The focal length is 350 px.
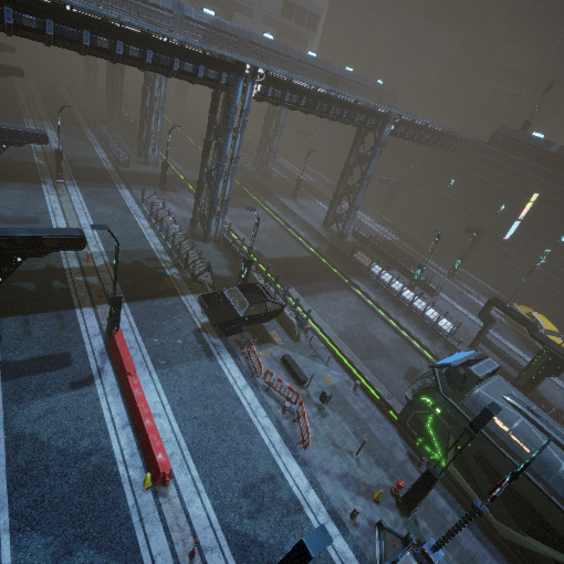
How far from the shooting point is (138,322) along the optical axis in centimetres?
1793

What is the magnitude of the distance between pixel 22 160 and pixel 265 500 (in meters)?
30.9

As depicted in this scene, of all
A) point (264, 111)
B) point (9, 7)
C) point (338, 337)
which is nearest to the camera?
point (9, 7)

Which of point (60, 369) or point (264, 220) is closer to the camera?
point (60, 369)

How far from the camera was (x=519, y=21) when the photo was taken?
41979mm

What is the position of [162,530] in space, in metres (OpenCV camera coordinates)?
(-3.58, 7.48, 11.12)

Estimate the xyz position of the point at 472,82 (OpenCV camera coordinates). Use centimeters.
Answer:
(2737, -2859, 4829)

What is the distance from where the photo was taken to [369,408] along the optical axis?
1724 cm

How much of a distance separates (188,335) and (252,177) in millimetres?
29119

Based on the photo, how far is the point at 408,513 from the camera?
43.1ft

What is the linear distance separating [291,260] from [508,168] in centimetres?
2315

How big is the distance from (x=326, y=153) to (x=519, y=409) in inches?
1829

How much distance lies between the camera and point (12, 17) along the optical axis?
1470 cm

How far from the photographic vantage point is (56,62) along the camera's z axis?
2587 inches

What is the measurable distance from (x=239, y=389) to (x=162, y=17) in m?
30.1

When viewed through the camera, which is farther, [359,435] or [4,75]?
[4,75]

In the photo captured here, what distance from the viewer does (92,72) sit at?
55.5 meters

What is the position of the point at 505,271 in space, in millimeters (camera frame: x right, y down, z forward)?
(22527, -1079, 34083)

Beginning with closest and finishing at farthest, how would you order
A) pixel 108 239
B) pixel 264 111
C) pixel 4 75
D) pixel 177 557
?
pixel 177 557, pixel 108 239, pixel 4 75, pixel 264 111

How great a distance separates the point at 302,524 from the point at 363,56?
71.4m

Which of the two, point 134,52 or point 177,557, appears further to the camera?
point 134,52

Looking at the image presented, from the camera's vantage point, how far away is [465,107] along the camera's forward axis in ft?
161

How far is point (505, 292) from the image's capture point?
34.3 metres
